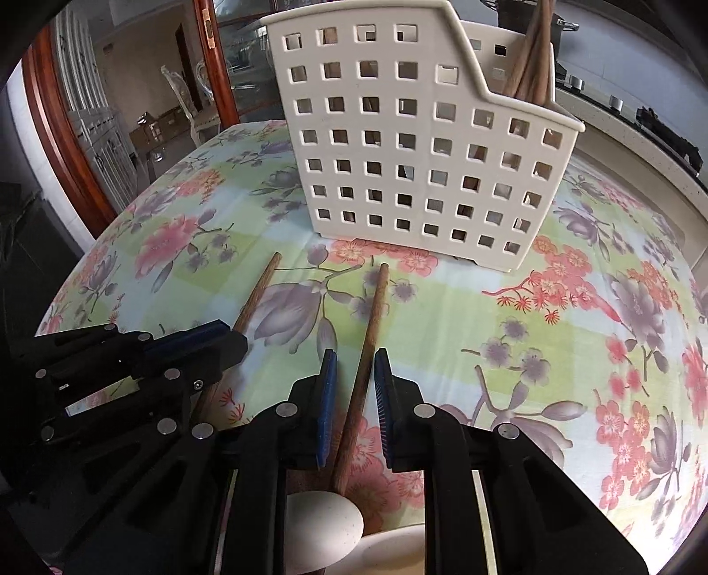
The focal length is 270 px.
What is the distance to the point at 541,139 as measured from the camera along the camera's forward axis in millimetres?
86

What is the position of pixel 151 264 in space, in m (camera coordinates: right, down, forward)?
(-0.185, -0.025, 0.195)

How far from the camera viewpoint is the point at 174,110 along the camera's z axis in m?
3.55

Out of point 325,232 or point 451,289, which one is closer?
point 451,289

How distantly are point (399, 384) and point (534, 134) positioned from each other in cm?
12.1

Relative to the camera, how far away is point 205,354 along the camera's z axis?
110 millimetres

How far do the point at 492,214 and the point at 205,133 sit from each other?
9.266ft

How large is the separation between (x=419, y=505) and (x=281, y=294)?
5.42 inches

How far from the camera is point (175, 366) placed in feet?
0.32

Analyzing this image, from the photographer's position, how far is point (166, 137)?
3515 millimetres

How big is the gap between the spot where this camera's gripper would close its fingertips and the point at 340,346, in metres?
0.02

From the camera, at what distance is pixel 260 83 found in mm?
992

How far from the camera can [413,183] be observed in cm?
13.2

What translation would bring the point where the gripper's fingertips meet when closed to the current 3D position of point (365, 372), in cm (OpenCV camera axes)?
(0.4, 0.3, 0.1)

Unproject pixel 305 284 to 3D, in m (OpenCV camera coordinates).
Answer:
(-0.031, -0.005, 0.167)

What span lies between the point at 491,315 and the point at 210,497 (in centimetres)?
15.6

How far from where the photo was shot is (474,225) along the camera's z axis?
0.14 meters

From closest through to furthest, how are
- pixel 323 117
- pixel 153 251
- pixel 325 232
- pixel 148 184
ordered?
1. pixel 323 117
2. pixel 325 232
3. pixel 153 251
4. pixel 148 184

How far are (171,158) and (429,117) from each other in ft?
12.30

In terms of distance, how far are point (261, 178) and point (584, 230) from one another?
32.7cm

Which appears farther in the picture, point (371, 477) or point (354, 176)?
point (354, 176)

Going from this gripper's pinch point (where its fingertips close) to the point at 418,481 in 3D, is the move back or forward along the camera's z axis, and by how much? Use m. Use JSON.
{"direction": "back", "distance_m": 0.032}

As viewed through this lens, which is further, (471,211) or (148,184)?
(148,184)

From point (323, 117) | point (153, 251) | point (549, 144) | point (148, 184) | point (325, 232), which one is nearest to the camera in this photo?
point (549, 144)

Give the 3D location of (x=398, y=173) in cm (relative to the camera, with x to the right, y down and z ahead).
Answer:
(2.2, -6.2, 13.3)

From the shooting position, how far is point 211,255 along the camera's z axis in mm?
191

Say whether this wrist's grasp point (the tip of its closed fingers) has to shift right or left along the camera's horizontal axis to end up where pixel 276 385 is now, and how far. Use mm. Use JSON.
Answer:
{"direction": "left", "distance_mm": 41}
